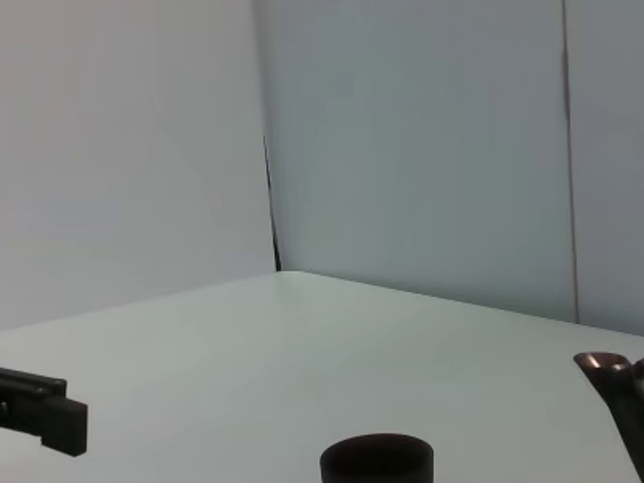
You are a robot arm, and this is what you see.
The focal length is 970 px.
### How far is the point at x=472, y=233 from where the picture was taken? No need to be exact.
0.80 m.

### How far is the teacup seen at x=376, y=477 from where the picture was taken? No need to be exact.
0.45 m.

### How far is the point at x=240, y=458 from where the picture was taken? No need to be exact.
0.52 m.

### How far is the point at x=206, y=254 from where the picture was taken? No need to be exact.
0.98 m.

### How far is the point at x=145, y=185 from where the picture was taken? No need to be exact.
0.94 m.

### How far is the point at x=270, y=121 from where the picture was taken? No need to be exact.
1.01 m.

